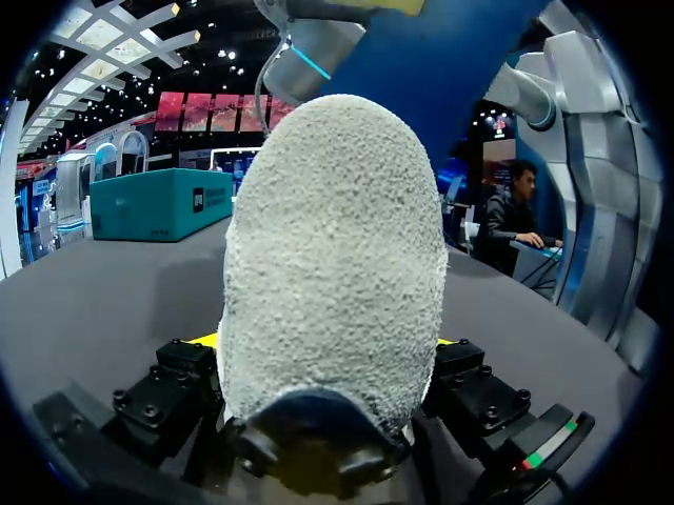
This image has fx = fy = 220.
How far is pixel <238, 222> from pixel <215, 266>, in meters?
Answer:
0.248 meters.
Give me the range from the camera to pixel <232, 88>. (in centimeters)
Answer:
381.1 centimeters.
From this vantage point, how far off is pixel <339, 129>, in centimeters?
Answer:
5.6 centimeters.
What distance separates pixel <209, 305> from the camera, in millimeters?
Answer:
181 millimeters.
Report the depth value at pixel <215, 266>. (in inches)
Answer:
10.6 inches.
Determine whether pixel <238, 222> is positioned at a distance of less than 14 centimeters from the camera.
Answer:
Yes.
